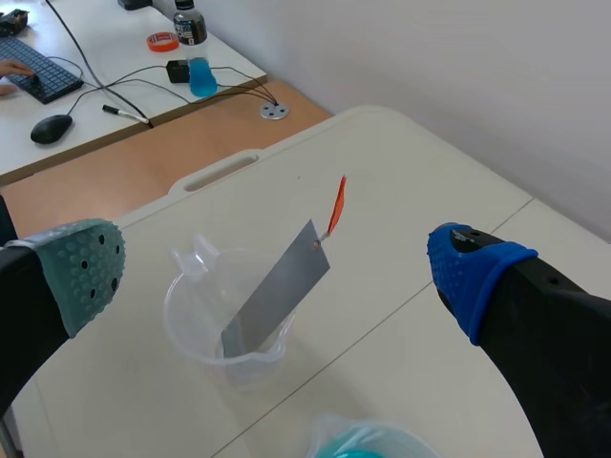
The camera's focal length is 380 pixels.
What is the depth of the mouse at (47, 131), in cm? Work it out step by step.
True span ≈ 9.7 cm
Edge pixels: (31, 139), (72, 119)
Span in pixels = √((72 − 31)² + (139 − 119)²) = 46 px
Depth = focal length × true span ÷ span in pixels = 380 × 9.7 ÷ 46 = 80.1 cm
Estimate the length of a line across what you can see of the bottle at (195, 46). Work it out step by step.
True span ≈ 6.3 cm
Edge pixels: (182, 50), (207, 44)
Span in pixels = √((207 − 182)² + (50 − 44)²) = 26 px
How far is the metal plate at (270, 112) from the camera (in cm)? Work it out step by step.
True span ≈ 7.1 cm
Edge pixels: (260, 110), (288, 110)
Span in pixels = 288 − 260 = 28 px
Depth = focal length × true span ÷ span in pixels = 380 × 7.1 ÷ 28 = 96.4 cm
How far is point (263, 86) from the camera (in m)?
1.007
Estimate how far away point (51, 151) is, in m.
0.807
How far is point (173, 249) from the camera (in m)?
0.392
